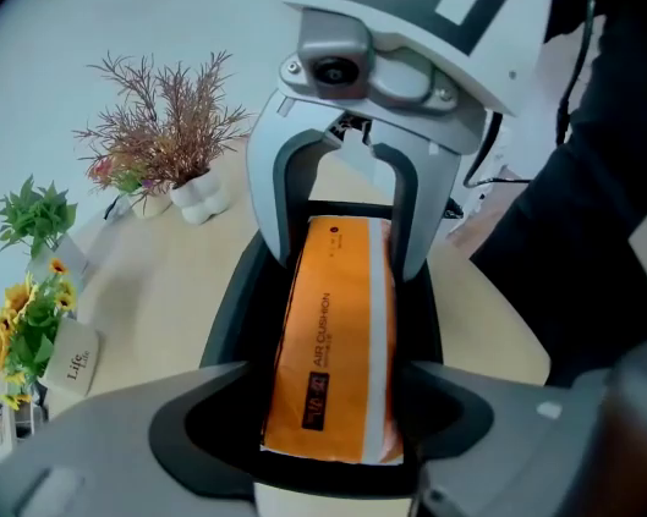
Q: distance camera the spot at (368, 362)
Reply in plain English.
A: The depth is 3.2 inches.
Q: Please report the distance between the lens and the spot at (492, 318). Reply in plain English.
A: The spot at (492, 318) sits about 7.3 inches away.
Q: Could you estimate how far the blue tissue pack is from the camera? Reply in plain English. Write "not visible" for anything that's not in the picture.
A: not visible
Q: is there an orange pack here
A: Yep.
